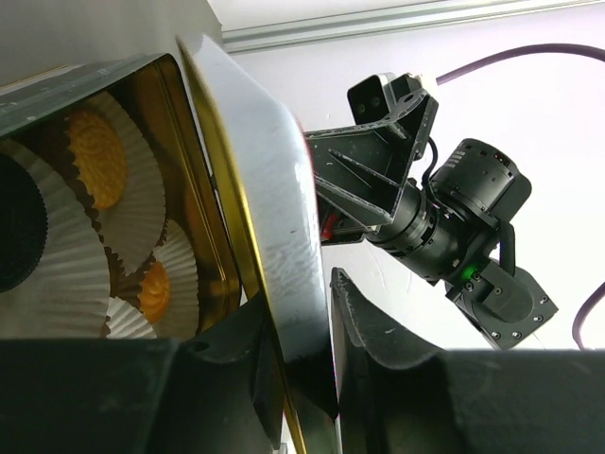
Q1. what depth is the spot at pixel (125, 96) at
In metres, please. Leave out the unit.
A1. 0.203

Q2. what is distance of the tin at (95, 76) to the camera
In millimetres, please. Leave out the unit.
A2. 136

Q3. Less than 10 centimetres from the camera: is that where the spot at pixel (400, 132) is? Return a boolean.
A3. false

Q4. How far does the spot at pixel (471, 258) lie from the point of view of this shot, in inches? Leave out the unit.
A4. 12.1

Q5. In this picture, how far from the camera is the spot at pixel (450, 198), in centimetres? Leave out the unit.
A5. 30.8

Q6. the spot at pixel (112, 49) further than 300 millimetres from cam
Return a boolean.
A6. false

